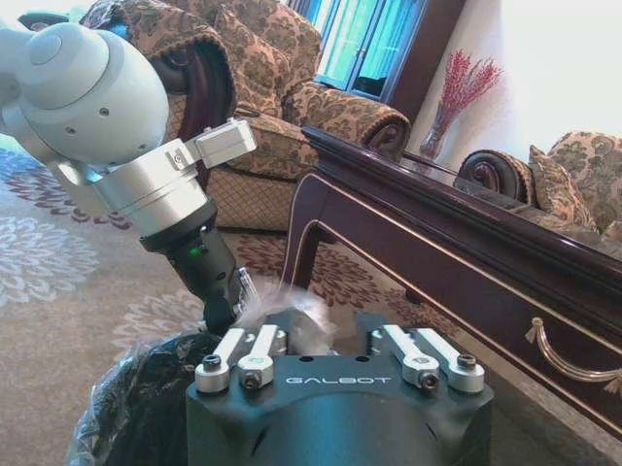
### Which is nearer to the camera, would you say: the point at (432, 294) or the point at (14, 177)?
The point at (432, 294).

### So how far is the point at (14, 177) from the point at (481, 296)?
149 centimeters.

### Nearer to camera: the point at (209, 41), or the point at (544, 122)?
The point at (209, 41).

